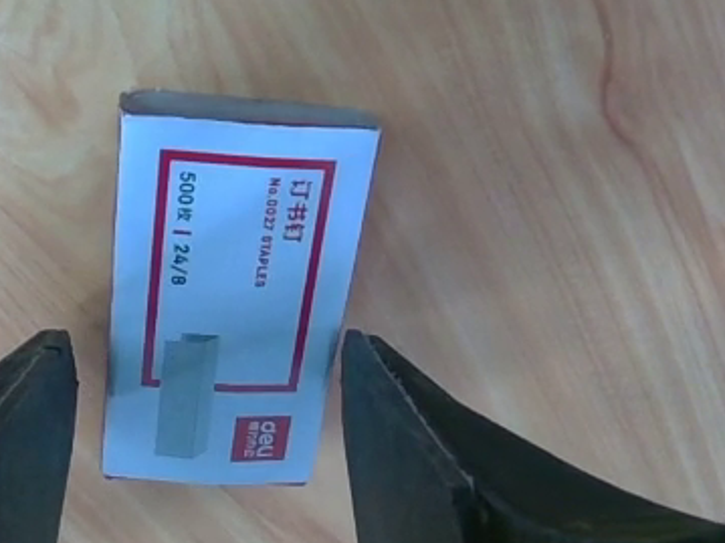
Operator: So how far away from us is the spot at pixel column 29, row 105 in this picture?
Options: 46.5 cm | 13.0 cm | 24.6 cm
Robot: 13.0 cm
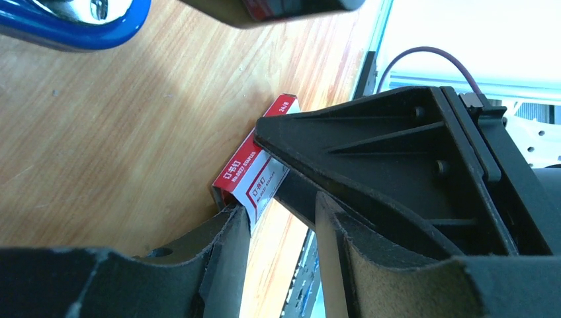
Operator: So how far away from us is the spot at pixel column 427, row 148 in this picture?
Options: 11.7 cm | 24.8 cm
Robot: 11.7 cm
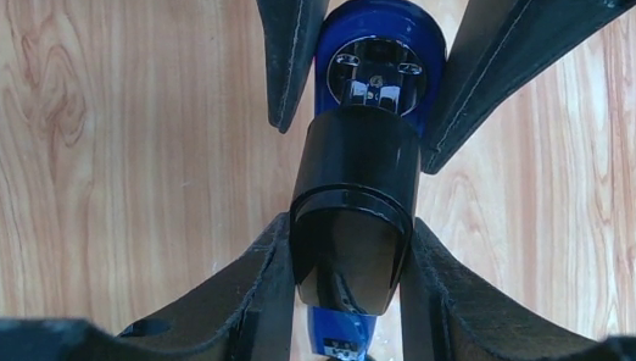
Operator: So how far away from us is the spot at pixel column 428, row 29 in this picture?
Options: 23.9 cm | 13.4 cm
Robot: 13.4 cm
